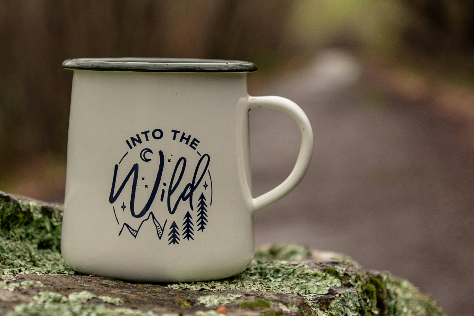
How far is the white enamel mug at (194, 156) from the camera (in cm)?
66.9
